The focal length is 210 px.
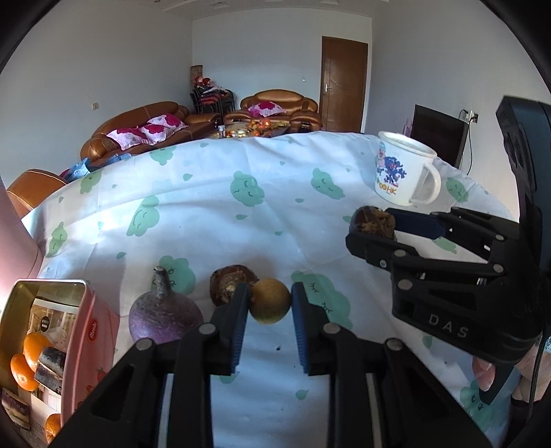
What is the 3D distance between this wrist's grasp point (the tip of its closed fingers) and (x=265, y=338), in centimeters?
3.9

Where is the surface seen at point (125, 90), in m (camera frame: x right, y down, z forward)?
(-2.000, -2.014, 1.878)

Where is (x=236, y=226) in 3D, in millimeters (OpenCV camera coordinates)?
(-36, -10, 228)

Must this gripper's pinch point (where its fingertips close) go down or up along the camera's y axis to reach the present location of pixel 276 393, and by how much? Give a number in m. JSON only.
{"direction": "down", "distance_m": 0.065}

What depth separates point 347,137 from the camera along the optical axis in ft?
1.148

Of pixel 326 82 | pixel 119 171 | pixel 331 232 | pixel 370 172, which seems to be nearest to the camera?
pixel 331 232

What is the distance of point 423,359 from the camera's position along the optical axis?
0.359 feet

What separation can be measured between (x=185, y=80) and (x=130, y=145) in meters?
2.553

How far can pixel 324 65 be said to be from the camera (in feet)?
9.411

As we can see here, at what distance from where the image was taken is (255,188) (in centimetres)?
29.2

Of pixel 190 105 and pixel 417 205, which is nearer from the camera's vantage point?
pixel 417 205

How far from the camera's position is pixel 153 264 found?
188 millimetres

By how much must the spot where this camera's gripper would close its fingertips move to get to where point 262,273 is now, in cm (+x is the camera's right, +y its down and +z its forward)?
(-0.6, -0.2, 5.2)

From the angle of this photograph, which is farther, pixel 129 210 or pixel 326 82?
pixel 326 82

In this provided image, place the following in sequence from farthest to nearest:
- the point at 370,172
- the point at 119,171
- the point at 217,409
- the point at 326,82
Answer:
the point at 326,82, the point at 370,172, the point at 119,171, the point at 217,409

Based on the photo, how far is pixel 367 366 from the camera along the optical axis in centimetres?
6.2

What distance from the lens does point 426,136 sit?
120.3 cm

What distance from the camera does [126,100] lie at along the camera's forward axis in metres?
1.971

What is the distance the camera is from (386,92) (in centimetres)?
234.3

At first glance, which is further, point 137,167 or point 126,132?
point 126,132

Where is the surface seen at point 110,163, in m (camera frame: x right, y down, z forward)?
(-1.057, -0.478, 1.037)

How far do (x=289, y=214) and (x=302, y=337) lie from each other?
0.185 metres

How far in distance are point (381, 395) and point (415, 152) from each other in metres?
0.280

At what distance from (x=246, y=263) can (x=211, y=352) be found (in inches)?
4.92

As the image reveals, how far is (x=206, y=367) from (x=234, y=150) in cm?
29.3

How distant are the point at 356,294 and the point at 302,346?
10.6 cm

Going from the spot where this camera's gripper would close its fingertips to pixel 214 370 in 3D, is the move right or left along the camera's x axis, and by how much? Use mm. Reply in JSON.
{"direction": "left", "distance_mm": 20}
